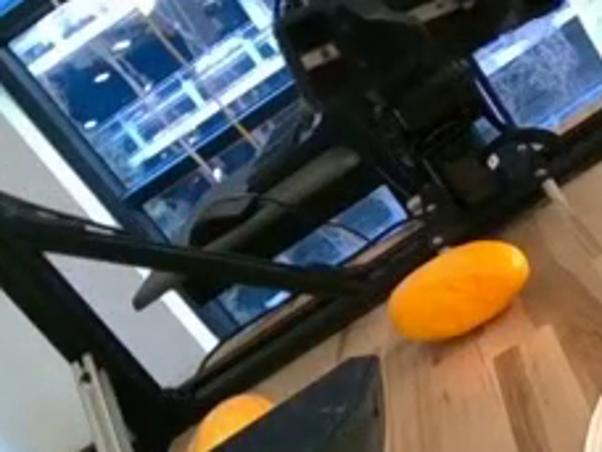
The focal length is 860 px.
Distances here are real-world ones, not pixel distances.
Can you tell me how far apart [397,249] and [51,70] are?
9.204 feet

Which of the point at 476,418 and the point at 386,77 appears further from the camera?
the point at 386,77

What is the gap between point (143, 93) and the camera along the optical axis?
11.081 ft

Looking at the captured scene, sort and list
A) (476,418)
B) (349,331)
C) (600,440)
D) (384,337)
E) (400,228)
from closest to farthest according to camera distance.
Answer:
(600,440) → (476,418) → (384,337) → (349,331) → (400,228)

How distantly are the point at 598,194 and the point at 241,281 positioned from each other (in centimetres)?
32.4

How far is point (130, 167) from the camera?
344.2cm

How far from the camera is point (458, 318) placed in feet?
1.94

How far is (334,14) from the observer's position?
56.2 cm

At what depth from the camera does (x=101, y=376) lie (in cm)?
81.6

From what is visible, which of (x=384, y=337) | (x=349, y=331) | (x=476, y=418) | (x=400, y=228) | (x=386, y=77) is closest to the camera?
(x=476, y=418)

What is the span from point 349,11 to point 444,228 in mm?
262

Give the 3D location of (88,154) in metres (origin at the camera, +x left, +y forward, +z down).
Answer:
(0.748, 3.428, -0.260)

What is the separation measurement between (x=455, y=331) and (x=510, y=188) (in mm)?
185

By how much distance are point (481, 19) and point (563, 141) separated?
26.1 centimetres

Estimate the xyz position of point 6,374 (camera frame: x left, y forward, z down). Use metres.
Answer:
(0.783, 2.602, 0.410)

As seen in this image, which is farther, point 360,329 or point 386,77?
point 360,329

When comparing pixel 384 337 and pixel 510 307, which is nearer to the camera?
pixel 510 307

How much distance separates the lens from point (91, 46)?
10.983 feet

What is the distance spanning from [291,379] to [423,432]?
0.25 metres

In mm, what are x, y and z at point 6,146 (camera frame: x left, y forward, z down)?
(917, 3071, -254)

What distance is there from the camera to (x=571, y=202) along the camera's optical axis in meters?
0.69

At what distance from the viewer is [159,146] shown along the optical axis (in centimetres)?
341.5

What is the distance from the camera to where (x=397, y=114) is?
710 mm
